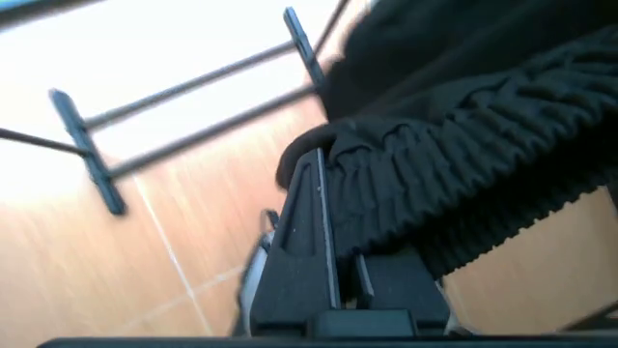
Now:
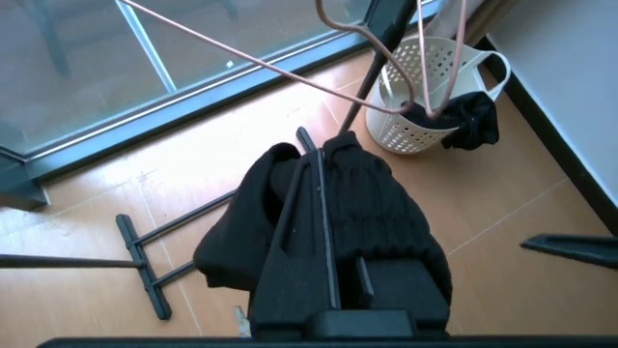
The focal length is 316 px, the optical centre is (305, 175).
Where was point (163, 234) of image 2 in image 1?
[115, 119]
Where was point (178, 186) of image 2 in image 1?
[132, 62]
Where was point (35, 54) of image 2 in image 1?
out of view
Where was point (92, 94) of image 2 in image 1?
out of view
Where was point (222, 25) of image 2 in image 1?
out of view
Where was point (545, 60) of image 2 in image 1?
out of view
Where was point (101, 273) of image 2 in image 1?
[37, 159]
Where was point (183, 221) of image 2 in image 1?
[140, 107]
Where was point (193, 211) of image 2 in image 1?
[152, 94]
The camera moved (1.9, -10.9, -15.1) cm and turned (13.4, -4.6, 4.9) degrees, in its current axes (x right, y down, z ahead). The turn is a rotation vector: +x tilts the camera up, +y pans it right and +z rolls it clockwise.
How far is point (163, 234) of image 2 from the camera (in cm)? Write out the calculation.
Match in image 1: (115, 119)
Lens distortion: small
Without the rotation = (115, 119) rotated by (-13.4, 4.6, -4.9) degrees = (149, 209)
Shift in y = 209 - 234 = -25 px
Pixels from centre = 209 - 175 = 34 px
Depth = (focal length * move down - pixels from centre * move ahead) / shift = (316 * (-10.9) - 34 * (-15.1)) / (-25) = (-3444.4 - (-513.4)) / (-25) = -2931 / (-25) = 117.2 cm
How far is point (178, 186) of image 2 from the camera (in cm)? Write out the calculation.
Match in image 1: (132, 62)
Lens distortion: small
Without the rotation = (132, 62) rotated by (-13.4, 4.6, -4.9) degrees = (166, 155)
Shift in y = 155 - 186 = -31 px
Pixels from centre = 155 - 175 = -20 px
Depth = (focal length * move down - pixels from centre * move ahead) / shift = (316 * (-10.9) - (-20) * (-15.1)) / (-31) = (-3444.4 - 302) / (-31) = -3746.4 / (-31) = 120.9 cm
